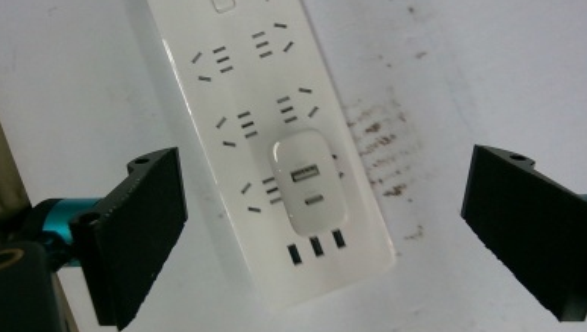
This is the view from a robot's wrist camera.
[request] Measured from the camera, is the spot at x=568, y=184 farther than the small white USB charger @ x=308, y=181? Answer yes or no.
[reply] yes
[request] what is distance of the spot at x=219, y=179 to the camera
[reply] about 19.7 cm
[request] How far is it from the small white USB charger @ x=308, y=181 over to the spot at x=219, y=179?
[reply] about 5.3 cm
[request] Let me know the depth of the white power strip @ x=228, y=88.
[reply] about 19.7 cm
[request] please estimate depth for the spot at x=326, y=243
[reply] about 19.7 cm
